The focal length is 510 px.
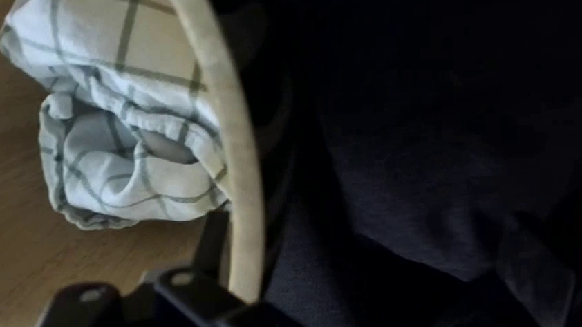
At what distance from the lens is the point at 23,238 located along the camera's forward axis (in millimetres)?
346

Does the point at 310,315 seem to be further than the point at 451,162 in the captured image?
Yes

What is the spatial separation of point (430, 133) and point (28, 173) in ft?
0.948

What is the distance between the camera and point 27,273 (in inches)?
12.97

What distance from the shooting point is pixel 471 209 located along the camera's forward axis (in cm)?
32.1

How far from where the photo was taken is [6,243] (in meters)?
0.340

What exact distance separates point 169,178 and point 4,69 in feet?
0.567

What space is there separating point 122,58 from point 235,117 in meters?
0.122

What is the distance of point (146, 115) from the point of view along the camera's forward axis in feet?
0.912

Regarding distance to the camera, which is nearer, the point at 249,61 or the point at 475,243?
the point at 249,61

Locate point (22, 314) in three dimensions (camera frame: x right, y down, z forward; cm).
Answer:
(-16.6, 9.3, 30.5)

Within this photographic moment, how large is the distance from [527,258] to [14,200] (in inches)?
13.45

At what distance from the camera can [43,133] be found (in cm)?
33.2

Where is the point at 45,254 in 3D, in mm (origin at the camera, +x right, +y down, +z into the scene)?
(-170, 63, 343)

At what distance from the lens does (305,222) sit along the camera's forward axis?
0.375 meters

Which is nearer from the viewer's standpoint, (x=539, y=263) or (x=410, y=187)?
(x=539, y=263)

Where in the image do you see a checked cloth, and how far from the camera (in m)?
[119,63], 0.265 m

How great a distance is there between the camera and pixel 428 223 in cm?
33.5
